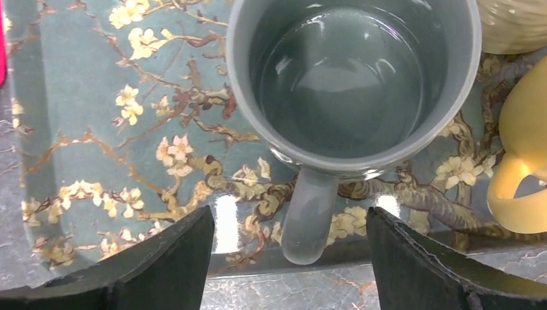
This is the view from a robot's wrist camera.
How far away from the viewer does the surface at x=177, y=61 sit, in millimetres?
228 mm.
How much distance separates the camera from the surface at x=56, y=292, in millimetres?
63 mm.
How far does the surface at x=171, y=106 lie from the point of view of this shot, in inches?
8.9 in.
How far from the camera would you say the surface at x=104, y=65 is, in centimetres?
23.6 cm.
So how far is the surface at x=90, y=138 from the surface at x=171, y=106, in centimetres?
5.7 cm.
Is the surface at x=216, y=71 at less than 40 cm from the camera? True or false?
True.
